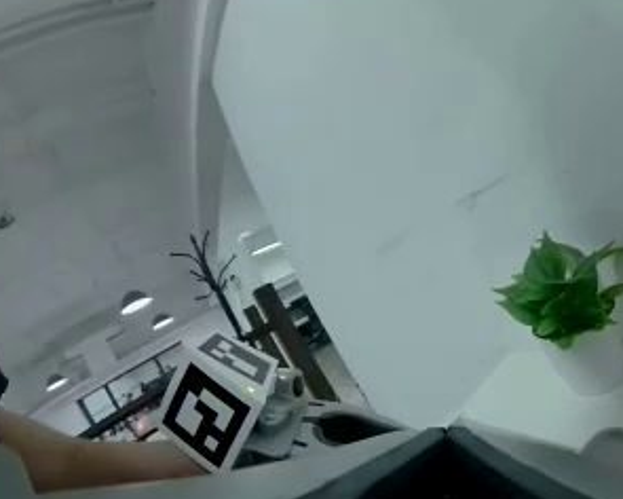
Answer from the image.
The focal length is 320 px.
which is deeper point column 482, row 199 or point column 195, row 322 point column 195, row 322
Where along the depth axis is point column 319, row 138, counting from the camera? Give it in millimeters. 803
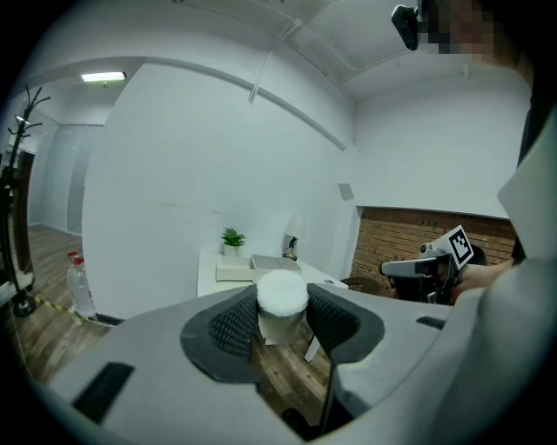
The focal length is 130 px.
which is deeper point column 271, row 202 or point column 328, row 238 point column 328, row 238
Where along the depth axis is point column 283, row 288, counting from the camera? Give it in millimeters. 106
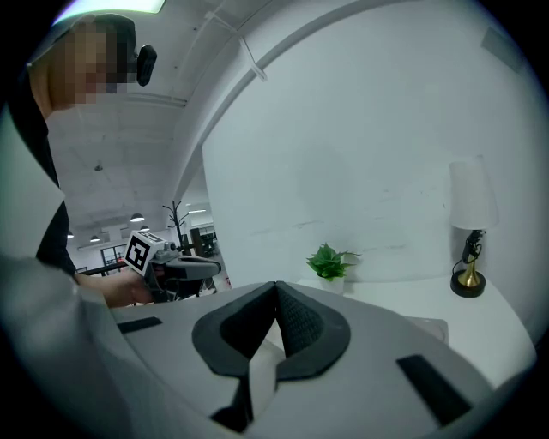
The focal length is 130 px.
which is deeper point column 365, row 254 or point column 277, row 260 point column 277, row 260
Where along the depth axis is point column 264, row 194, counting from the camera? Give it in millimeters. 733
